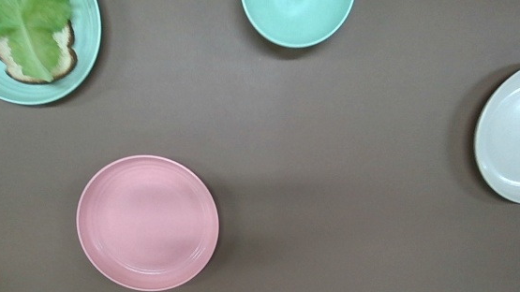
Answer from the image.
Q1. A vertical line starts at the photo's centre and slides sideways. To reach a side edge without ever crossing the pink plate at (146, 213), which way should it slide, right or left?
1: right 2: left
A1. 1

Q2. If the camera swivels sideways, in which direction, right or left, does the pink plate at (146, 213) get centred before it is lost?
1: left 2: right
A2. 1

